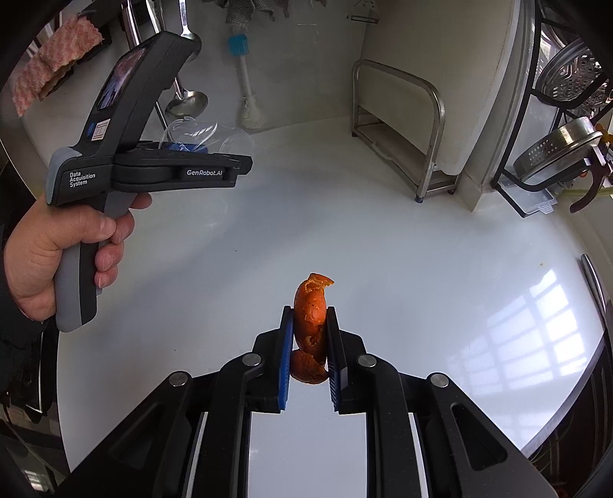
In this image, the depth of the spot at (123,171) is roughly 8.6cm.
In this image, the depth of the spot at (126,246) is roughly 31.9cm.
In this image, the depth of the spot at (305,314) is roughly 10.0cm.
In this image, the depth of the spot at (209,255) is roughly 28.8cm.
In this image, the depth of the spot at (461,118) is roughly 17.8cm.
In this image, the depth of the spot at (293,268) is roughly 26.6cm.
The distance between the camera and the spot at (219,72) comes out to 27.2cm.
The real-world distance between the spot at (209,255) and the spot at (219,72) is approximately 30.2cm.
